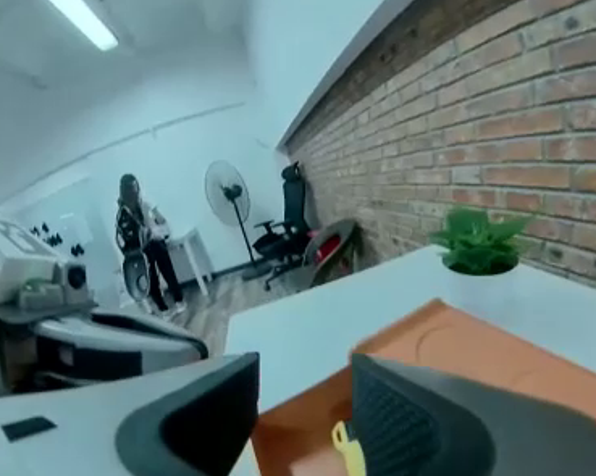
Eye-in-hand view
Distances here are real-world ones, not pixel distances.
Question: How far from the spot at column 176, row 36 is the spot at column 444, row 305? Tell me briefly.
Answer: It's about 383 centimeters.

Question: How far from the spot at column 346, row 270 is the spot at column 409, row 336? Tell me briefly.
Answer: It's about 143 centimeters.

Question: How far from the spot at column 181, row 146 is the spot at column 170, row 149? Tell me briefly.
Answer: It's about 15 centimeters.

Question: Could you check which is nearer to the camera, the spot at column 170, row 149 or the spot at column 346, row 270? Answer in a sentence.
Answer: The spot at column 346, row 270 is closer to the camera.

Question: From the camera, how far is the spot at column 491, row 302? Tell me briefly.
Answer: The depth is 26 centimeters.

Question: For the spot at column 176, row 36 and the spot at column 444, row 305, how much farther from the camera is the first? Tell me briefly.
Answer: 214 centimeters, approximately.

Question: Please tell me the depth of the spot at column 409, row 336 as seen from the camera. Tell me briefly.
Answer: Maybe 24 centimeters.

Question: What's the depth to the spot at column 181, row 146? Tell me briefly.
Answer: It's 282 centimeters away.

